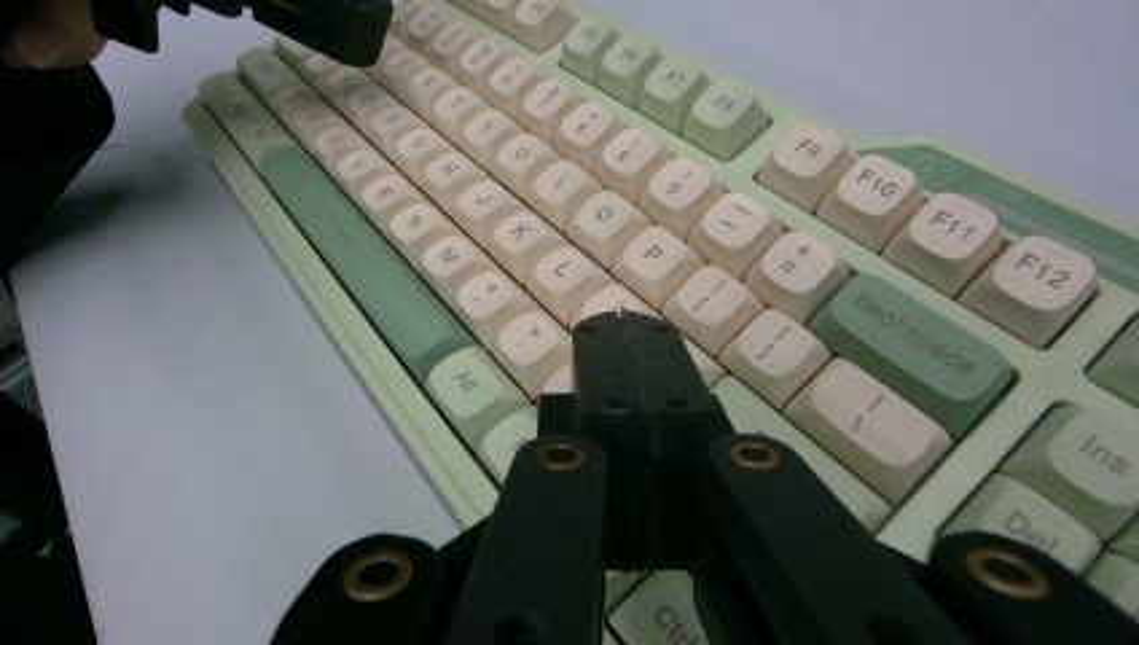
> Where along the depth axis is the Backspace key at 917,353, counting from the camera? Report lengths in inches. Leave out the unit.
5
